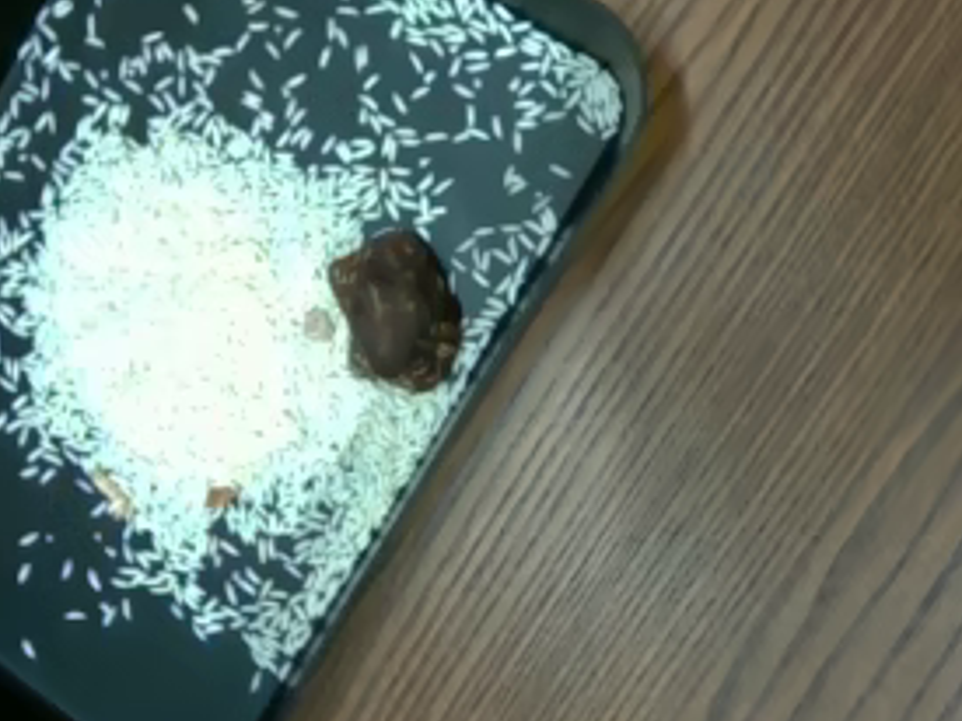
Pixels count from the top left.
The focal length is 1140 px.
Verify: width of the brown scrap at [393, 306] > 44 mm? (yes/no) no
